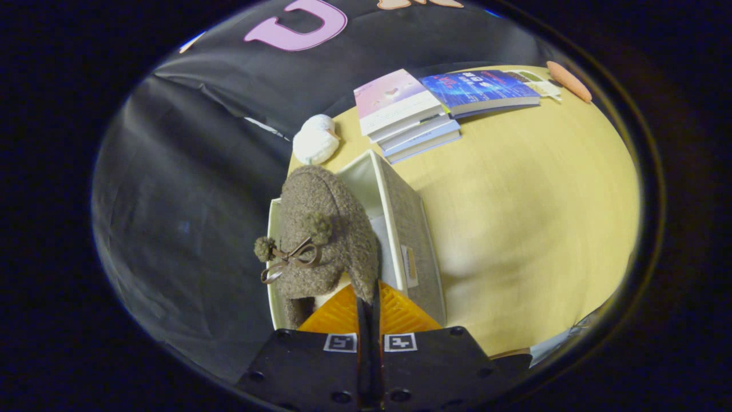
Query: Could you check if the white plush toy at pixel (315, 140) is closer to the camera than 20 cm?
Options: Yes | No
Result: No
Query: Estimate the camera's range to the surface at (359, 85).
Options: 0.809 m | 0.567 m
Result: 0.567 m
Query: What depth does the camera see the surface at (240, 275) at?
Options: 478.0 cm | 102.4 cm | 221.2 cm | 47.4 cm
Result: 47.4 cm
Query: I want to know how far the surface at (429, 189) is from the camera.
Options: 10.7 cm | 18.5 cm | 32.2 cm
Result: 32.2 cm
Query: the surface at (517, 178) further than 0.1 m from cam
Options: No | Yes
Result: Yes
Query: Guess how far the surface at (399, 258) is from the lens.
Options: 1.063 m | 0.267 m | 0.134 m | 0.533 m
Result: 0.134 m
